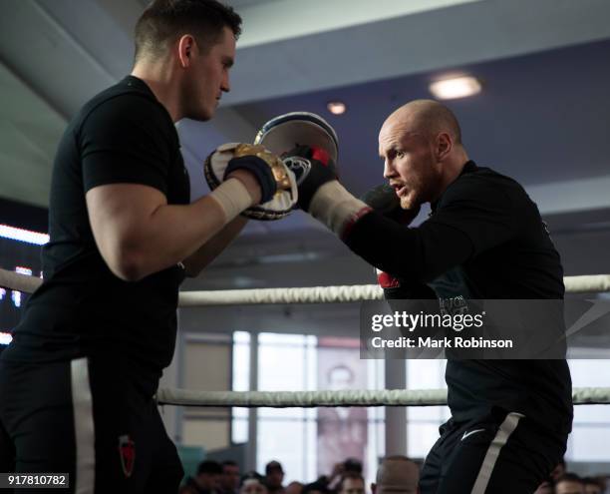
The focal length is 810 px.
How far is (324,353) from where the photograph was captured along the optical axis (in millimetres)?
14344

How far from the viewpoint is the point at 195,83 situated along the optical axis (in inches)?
50.2

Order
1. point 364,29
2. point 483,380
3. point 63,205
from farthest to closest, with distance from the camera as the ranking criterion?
point 364,29 → point 483,380 → point 63,205

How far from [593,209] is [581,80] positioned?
1826 millimetres

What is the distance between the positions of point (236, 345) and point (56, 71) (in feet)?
30.1

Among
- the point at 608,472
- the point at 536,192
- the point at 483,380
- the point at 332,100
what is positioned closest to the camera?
the point at 483,380

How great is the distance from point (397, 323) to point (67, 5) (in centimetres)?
263

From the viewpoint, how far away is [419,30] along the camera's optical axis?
11.3ft

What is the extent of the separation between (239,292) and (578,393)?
979mm

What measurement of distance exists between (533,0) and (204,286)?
20.5 ft

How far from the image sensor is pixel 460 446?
1.44 m

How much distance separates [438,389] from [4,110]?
3511 millimetres

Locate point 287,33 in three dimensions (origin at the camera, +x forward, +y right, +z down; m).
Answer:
(3.59, -0.08, -0.94)

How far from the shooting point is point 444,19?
335cm

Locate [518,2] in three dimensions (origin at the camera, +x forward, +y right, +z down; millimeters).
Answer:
(3209, 842, -962)

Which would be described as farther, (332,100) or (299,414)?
(299,414)

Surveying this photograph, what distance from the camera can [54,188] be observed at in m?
1.20

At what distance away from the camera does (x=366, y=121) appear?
5.03 meters

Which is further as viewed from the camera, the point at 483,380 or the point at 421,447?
the point at 421,447

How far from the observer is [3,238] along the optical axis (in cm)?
322

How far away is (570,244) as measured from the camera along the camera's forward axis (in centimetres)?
714

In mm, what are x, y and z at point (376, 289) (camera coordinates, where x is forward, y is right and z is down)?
(2174, 190, 114)

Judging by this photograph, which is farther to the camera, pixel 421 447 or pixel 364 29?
pixel 421 447
